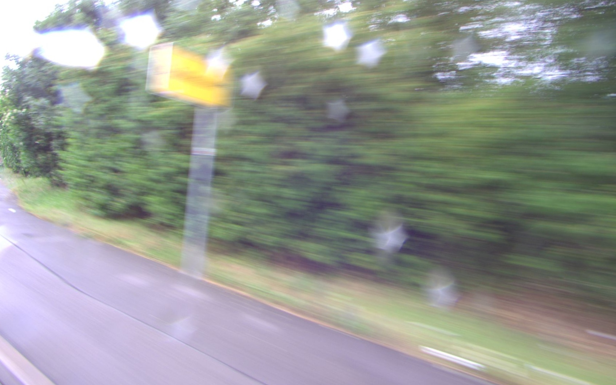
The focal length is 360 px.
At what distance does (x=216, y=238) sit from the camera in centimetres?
607

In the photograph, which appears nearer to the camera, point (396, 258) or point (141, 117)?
point (396, 258)

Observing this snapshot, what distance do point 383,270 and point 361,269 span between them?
1.27ft

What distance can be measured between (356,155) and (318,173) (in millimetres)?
569

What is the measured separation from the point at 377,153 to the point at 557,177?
208 cm

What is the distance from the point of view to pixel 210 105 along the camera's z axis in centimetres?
507

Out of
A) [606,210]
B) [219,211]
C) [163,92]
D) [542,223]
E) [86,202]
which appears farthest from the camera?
[86,202]

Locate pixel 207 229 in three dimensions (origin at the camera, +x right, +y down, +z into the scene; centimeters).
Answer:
(-173, 62, 628)

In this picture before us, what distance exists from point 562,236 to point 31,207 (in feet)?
40.2

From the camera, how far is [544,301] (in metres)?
4.30

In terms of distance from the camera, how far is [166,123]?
22.9 feet

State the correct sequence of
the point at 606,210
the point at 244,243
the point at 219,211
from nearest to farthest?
the point at 606,210
the point at 219,211
the point at 244,243

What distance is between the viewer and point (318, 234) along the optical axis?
5.33 m

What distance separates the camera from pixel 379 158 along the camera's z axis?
4708 millimetres

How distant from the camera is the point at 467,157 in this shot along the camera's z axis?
4184mm

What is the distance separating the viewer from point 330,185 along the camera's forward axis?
16.1 ft

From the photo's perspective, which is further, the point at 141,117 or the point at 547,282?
the point at 141,117

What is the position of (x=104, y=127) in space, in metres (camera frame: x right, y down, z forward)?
(-4.38, -1.34, 7.99)

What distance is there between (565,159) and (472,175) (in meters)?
0.95

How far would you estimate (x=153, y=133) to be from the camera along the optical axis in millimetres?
7167

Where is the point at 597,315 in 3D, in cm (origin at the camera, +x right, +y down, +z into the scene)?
(333, 136, 396)

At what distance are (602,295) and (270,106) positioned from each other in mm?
4767

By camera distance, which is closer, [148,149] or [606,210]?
[606,210]
